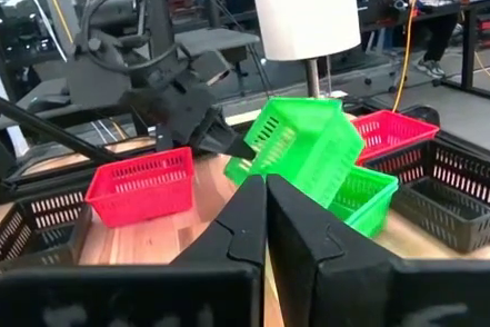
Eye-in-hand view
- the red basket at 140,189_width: 14.6 cm
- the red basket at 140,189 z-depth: 49.3 cm
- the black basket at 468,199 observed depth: 43.0 cm
